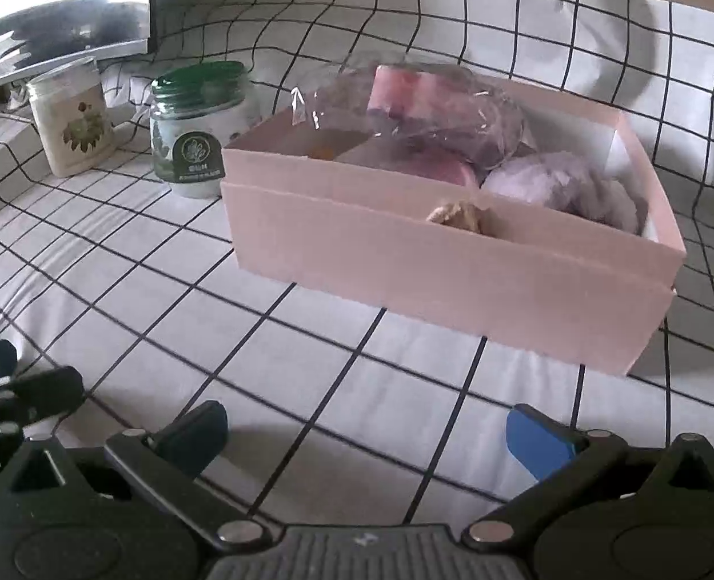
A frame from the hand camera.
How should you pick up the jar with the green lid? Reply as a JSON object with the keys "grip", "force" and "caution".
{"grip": "close the fingers around the sides of the body, below the lid", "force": "firm but gentle", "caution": "keep it upright and avoid lifting by the lid, which could come loose"}
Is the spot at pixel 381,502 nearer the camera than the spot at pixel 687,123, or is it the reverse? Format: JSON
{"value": "spot at pixel 381,502"}
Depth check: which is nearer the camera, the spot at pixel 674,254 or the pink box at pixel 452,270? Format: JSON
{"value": "spot at pixel 674,254"}
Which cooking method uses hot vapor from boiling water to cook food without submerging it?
Steaming
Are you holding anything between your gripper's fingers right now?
No, the fingers are open and empty.
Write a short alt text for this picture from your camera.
Robot gripper facing an open box and jars on checked cloth
